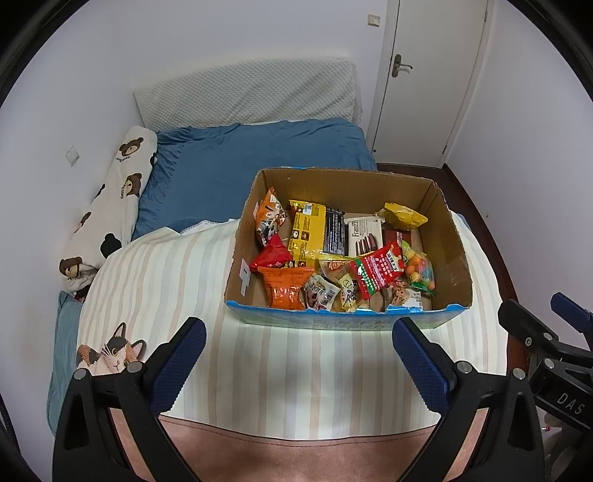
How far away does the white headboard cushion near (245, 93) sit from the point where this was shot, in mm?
About 1165 mm
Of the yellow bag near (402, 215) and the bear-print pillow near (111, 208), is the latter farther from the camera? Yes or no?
Yes
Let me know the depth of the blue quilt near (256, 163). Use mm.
About 1076 mm
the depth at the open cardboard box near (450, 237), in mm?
About 311 mm
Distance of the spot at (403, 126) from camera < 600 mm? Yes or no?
No
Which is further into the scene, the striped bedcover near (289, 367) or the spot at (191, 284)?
The spot at (191, 284)
